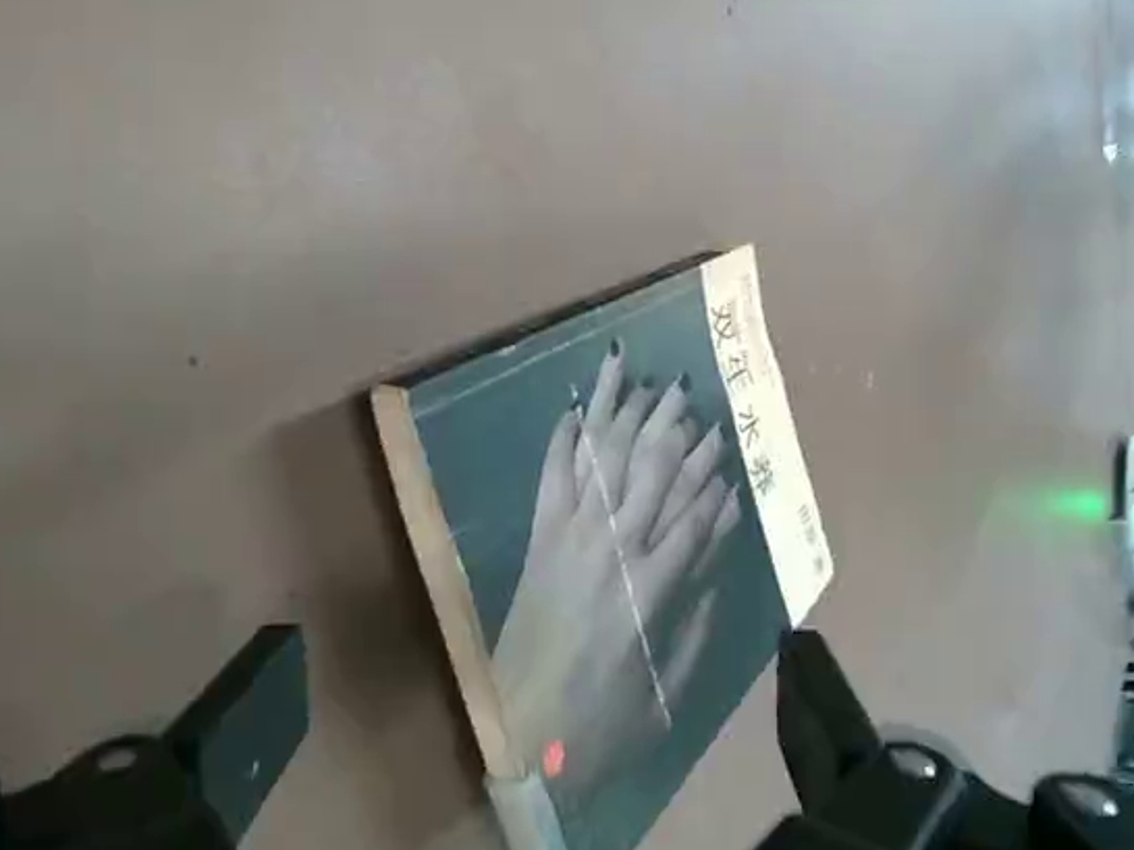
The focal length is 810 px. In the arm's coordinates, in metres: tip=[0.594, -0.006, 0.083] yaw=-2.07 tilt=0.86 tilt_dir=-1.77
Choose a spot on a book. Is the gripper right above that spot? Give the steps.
Book: pixel (607, 535)
Where the gripper would land: (324, 592)
Offset right in the picture ≈ 0.082 m
Offset up in the picture ≈ 0.012 m
Picture right, in the arm's axes = (cos(yaw), sin(yaw)) = (cos(-2.07), sin(-2.07)) = (-0.479, -0.878)
Picture up, in the arm's axes = (-sin(yaw), cos(yaw)) = (0.878, -0.479)
Move = offset right × picture right + offset up × picture up = 0.082 × (-0.479, -0.878) + 0.012 × (0.878, -0.479) = (-0.029, -0.078) m
New position = tip + move = (0.594, -0.006) + (-0.029, -0.078) = (0.565, -0.084) m
Length of the move = √((-0.029)² + (-0.078)²) = 0.083 m
Lined up (within 0.02 m)? 0.083 ≥ 0.02, so no
